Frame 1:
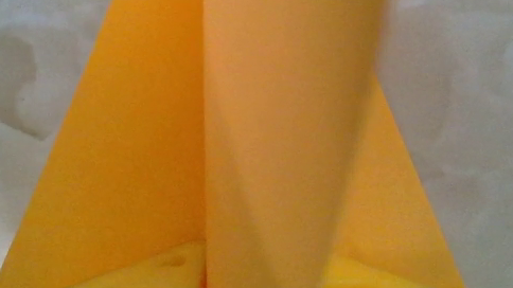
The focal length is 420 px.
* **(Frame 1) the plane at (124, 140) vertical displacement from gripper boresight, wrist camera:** 2.9 cm up.
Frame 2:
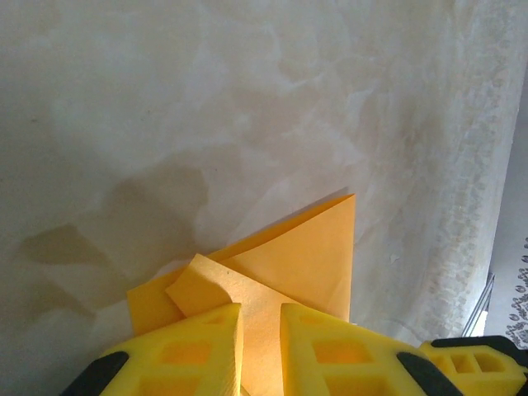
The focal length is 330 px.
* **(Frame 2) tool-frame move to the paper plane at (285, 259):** 0.8 cm to the right, 0.7 cm up, 2.0 cm forward.
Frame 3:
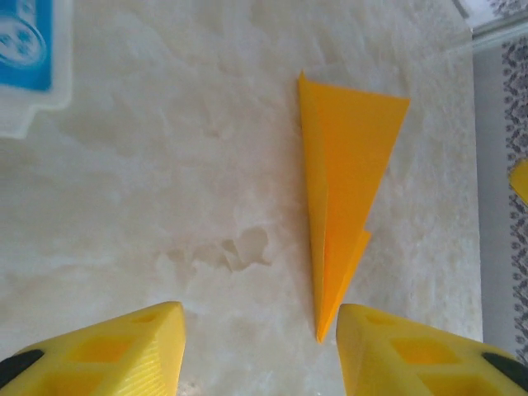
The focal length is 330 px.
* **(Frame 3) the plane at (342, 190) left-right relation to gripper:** Right.
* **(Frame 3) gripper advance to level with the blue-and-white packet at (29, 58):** 7.5 cm.
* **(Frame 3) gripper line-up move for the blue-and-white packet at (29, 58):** 9.6 cm to the left, 6.7 cm up.
